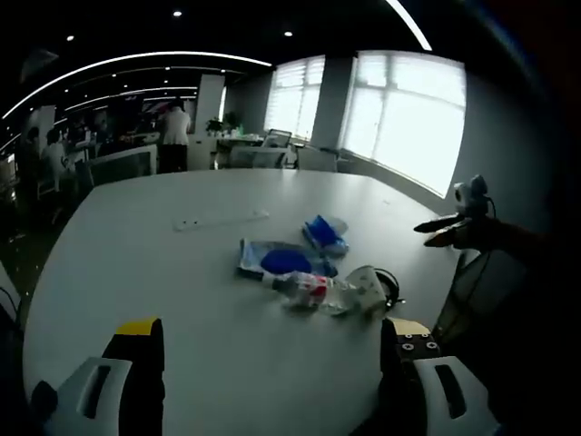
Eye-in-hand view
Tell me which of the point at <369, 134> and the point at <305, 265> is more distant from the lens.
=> point at <369, 134>
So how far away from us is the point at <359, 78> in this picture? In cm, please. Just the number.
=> 198.6
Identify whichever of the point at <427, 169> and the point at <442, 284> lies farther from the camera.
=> point at <427, 169>
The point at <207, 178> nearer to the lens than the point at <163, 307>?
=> No.
